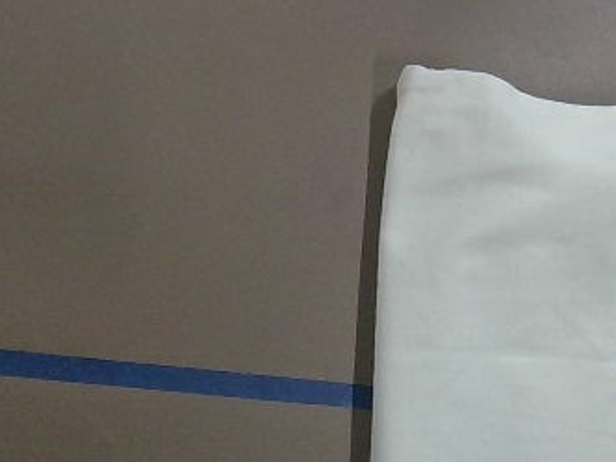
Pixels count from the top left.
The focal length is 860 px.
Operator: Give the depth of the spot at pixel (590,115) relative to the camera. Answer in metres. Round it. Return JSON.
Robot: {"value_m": 0.41}
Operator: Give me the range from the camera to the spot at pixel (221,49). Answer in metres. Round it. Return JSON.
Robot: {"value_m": 0.39}
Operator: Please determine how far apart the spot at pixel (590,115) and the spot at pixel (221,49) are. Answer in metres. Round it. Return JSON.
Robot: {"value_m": 0.18}
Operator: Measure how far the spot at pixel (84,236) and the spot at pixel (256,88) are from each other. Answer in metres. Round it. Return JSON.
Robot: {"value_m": 0.10}
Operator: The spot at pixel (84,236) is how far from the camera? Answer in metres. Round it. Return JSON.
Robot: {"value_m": 0.36}
